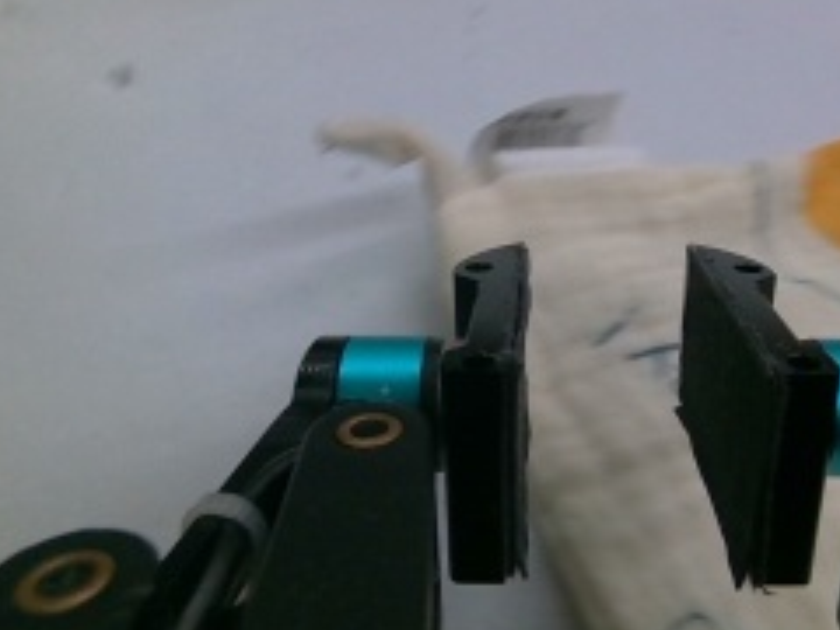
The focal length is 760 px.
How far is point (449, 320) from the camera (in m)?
0.13
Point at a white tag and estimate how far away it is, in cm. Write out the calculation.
Pixel: (544, 124)
Edge pixels: (476, 142), (611, 128)
Apparent size = √((611 - 476)² + (142 - 128)²) = 136 px
Actual size ≈ 3.2 cm
Depth = focal length × actual size / apparent size = 760 × 3.2 / 136 = 17.9 cm
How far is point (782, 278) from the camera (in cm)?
15.5
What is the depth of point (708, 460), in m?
0.09
